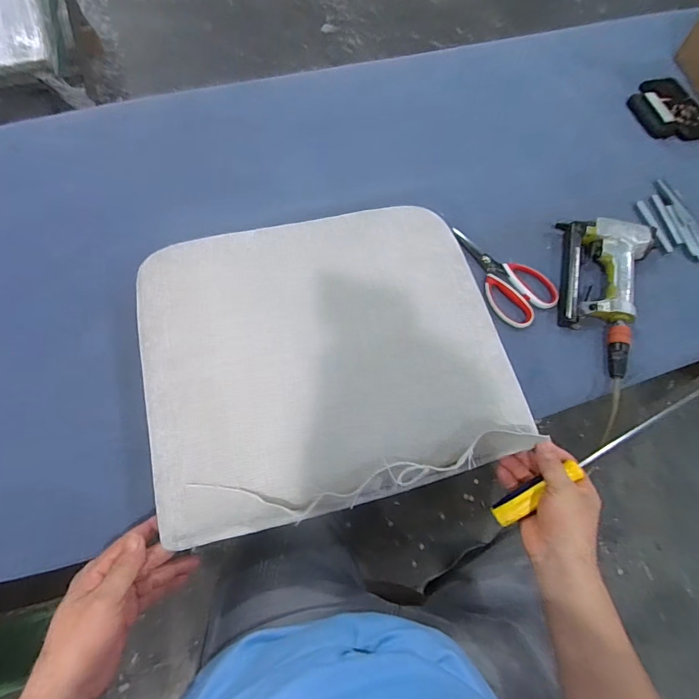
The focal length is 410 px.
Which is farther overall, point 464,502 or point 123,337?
point 464,502

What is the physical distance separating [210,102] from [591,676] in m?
0.89

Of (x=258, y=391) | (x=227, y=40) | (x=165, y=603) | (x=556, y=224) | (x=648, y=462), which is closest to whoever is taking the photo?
(x=258, y=391)

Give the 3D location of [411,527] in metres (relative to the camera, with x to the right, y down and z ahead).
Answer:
(0.172, 0.497, 1.138)

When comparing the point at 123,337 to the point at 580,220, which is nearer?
the point at 123,337

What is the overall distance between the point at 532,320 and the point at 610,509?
91.9 cm

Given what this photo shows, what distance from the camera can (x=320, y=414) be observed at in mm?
455

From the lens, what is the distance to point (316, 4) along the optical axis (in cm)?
209.6

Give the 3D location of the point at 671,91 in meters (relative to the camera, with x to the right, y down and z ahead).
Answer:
(0.623, -0.499, 0.790)

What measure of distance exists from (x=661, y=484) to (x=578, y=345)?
2.995 feet

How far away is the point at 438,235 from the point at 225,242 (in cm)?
29.0

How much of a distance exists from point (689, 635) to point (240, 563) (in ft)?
4.04

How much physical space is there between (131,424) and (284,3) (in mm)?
2442

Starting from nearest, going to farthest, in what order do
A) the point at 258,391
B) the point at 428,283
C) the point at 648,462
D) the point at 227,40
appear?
the point at 258,391
the point at 428,283
the point at 648,462
the point at 227,40

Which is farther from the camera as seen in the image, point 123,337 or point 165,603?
point 165,603

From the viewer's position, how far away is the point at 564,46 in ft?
2.94

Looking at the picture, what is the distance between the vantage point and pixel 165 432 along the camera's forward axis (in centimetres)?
44.4

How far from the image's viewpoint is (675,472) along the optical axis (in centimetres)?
116.2

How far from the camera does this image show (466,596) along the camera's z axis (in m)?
0.53

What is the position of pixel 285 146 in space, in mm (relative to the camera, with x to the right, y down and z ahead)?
(-107, -340, 684)

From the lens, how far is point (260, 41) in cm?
199.6

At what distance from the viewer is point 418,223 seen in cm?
57.4

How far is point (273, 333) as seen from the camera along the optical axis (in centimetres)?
49.2
